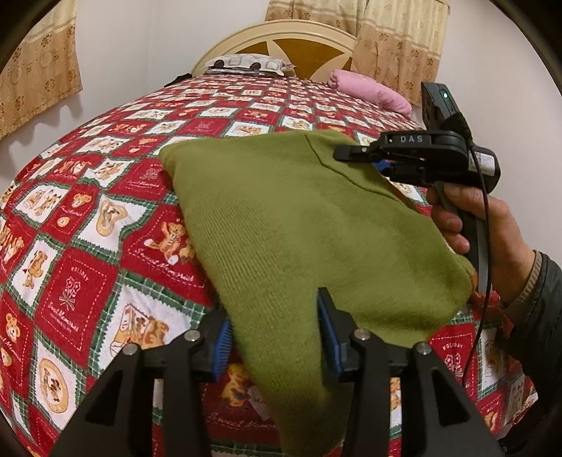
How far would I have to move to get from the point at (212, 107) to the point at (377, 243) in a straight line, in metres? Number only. 0.511
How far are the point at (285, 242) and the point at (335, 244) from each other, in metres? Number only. 0.042
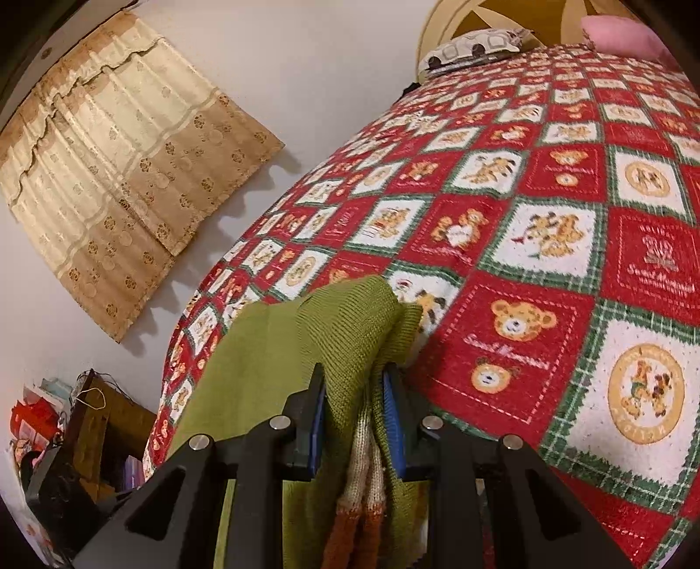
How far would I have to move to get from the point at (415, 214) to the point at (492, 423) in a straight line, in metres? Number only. 0.221
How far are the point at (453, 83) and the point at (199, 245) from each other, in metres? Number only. 1.481
